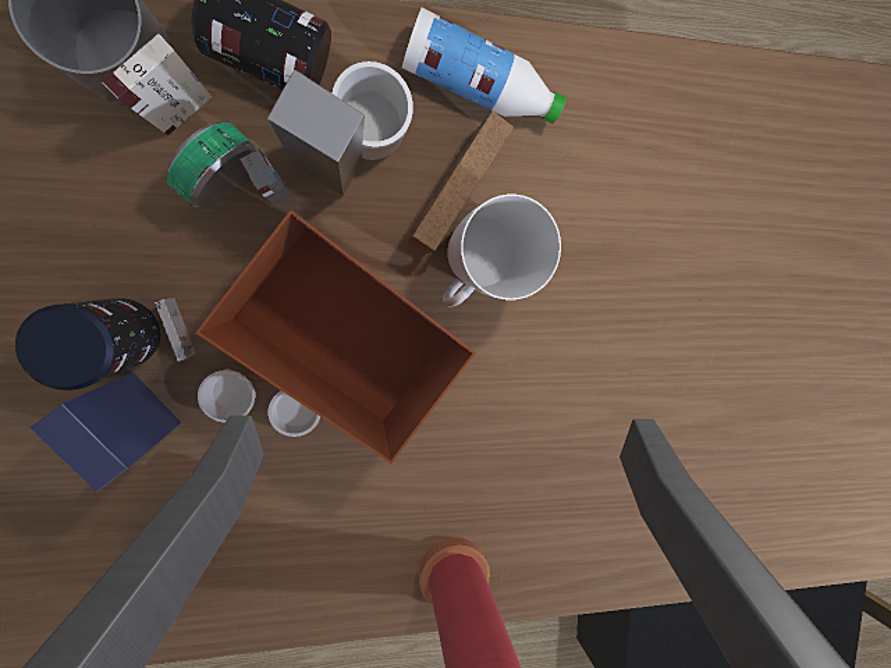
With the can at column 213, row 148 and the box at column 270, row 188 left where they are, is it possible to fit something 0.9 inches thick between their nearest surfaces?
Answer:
nope
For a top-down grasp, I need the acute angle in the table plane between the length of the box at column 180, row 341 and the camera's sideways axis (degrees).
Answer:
74°
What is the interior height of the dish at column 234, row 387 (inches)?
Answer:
0.8 inches
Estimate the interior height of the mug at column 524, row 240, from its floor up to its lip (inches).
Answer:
4.3 inches
